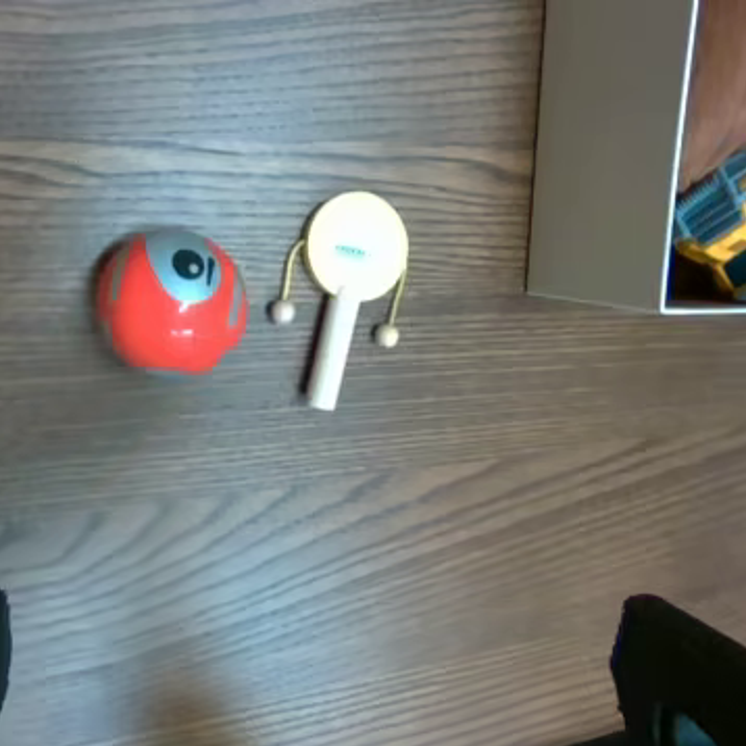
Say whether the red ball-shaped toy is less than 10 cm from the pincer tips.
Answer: No
